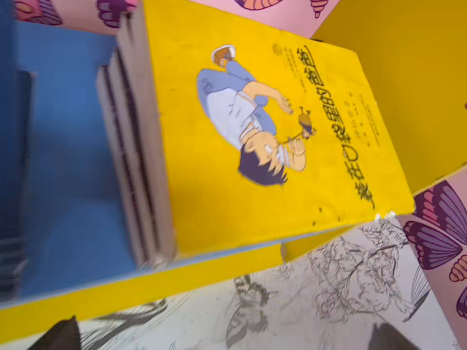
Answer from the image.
Would the book @ [252, 146] make it through a 8.3 cm-wide passage? no
How long is the book @ [252, 146], measured along its longest visible side? Report lengths in centimeters. It comes to about 22.4 cm.
